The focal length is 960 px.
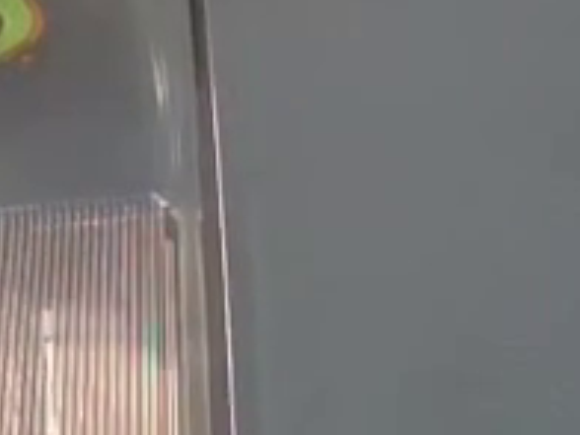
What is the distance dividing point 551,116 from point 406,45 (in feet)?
0.18

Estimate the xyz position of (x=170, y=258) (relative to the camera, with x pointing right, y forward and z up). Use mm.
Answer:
(-39, 314, -13)

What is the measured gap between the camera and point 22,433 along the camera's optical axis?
0.27 meters

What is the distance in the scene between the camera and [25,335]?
0.30 m

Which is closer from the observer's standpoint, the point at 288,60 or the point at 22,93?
the point at 22,93

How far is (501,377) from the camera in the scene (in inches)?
11.35

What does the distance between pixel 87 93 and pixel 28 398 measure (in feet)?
0.31

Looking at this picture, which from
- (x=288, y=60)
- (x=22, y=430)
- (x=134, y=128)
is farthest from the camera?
(x=288, y=60)

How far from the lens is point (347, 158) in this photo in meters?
0.34

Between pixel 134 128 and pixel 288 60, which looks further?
pixel 288 60

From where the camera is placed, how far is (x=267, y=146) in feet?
1.13

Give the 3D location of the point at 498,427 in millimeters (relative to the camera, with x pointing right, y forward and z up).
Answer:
(55, 279, -58)

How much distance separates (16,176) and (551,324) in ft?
0.56

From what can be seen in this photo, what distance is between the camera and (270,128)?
350 mm

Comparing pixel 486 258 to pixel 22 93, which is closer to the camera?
pixel 22 93

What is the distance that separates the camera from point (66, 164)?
0.32 m

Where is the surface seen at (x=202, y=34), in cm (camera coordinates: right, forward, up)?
(-2.1, 23.3, 4.3)

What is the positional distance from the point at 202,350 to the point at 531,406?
0.09 m

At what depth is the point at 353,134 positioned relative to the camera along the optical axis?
1.136 ft

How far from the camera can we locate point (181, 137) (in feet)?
1.03

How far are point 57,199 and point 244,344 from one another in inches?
3.39

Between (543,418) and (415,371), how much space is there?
0.04 meters

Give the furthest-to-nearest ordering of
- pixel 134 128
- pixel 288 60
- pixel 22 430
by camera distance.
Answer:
pixel 288 60 → pixel 134 128 → pixel 22 430
